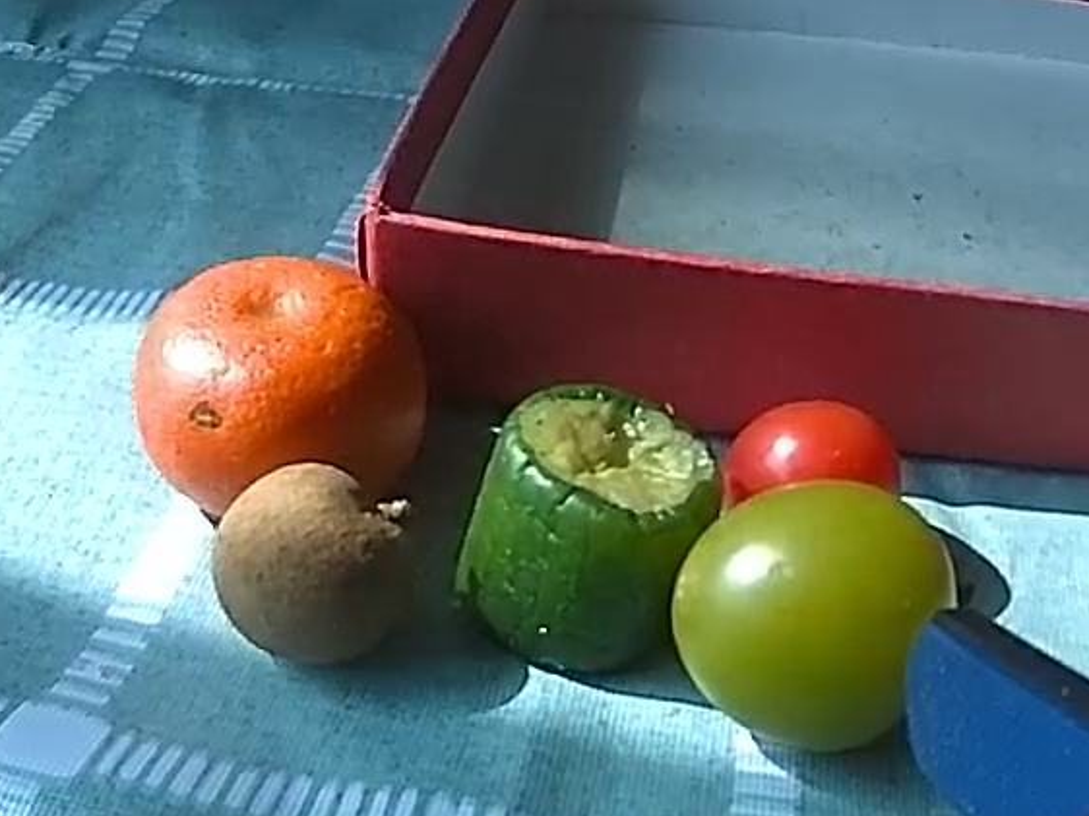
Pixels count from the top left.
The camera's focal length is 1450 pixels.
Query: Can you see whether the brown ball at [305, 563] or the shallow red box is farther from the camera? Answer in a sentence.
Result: Seen from the camera, of the brown ball at [305, 563] and the shallow red box the further one is the shallow red box.
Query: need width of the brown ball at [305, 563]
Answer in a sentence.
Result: The width across the brown ball at [305, 563] works out to 0.026 meters.
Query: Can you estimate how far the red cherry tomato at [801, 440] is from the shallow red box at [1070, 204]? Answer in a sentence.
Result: The estimated distance from the red cherry tomato at [801, 440] to the shallow red box at [1070, 204] is 0.143 meters.
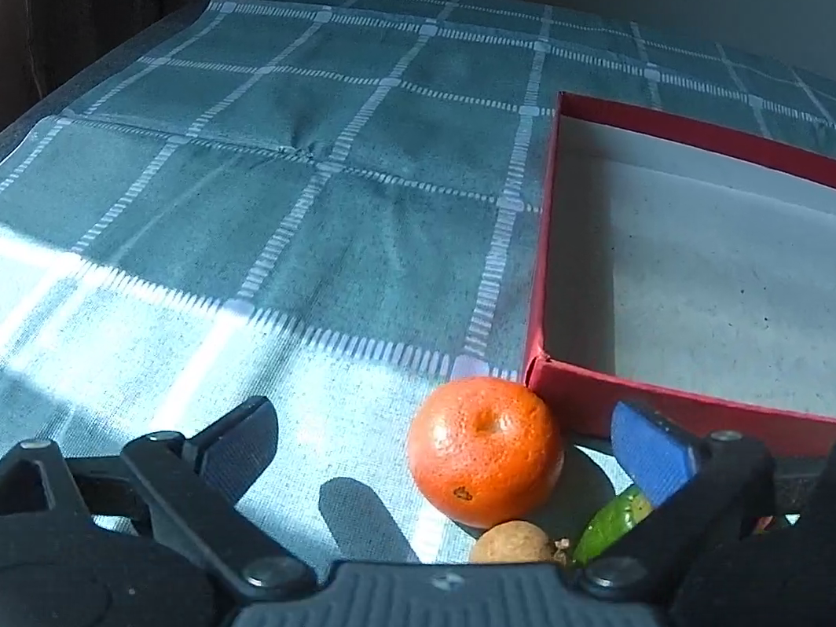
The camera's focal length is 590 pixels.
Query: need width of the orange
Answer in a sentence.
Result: The width across the orange works out to 0.042 meters.
